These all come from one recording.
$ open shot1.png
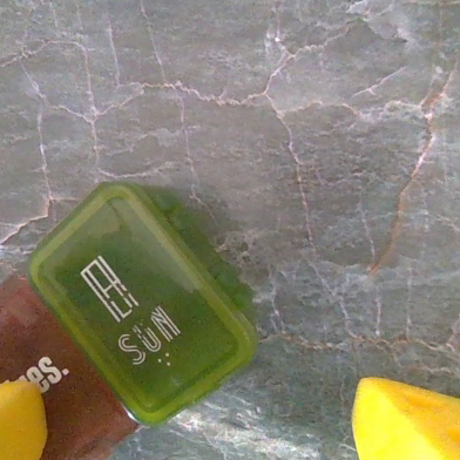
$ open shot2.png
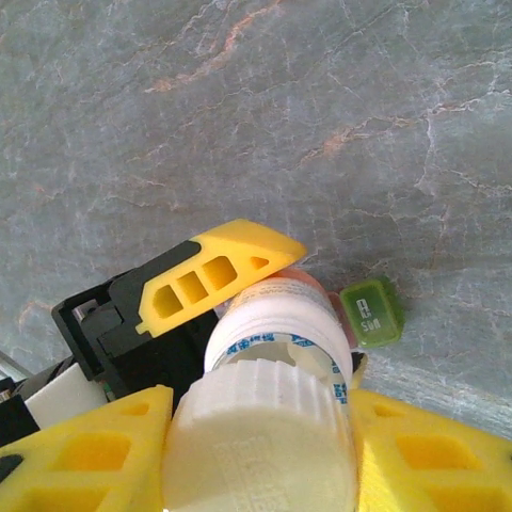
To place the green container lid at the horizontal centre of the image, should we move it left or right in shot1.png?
Right
